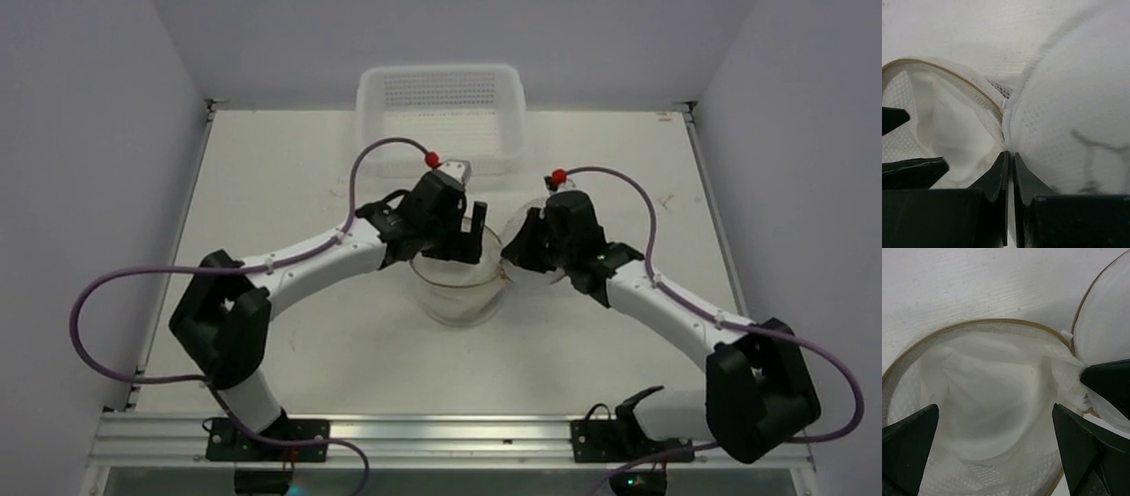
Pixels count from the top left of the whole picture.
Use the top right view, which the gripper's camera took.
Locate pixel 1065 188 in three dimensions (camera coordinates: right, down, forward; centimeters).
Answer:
(5.6, 6.2, 19.1)

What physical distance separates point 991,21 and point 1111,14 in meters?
0.141

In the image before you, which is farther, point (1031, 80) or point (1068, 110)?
point (1031, 80)

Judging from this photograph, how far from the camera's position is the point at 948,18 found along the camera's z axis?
29.8cm

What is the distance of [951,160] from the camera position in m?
0.212

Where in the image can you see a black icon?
[1128, 151]

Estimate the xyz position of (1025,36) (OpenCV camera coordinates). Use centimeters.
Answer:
(2.3, -10.3, 23.7)

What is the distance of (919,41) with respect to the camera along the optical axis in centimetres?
33.6

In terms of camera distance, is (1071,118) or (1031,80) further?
(1031,80)

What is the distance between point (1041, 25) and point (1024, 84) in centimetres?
6.8

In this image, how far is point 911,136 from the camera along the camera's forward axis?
0.219 m

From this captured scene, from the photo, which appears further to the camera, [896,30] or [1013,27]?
[896,30]

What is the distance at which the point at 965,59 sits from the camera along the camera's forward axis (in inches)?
11.35

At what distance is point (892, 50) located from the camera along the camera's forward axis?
0.378 metres

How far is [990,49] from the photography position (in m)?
0.265

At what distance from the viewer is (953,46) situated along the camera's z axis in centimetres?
29.8

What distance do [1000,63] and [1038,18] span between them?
2.68 inches

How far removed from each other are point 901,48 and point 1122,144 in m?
0.375
